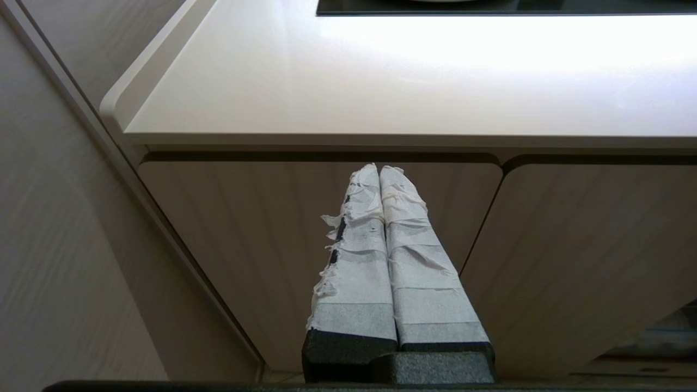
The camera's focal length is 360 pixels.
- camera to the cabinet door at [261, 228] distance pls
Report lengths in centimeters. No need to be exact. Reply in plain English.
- The z-distance from the camera to the cabinet door at [261, 228] is 46 centimeters.
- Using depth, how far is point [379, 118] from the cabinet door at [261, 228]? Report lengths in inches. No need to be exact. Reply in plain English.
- Taking depth into account, point [379, 118] and the cabinet door at [261, 228] are 8 inches apart.
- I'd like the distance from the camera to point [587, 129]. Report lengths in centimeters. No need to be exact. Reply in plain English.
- Relative to the camera, point [587, 129] sits at a depth of 35 centimeters.
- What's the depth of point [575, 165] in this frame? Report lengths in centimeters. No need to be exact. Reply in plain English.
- Point [575, 165] has a depth from the camera of 36 centimeters.
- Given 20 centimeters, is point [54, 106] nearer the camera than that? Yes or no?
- no
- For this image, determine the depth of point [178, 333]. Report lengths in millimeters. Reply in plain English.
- The range from the camera to point [178, 333] is 576 millimeters.
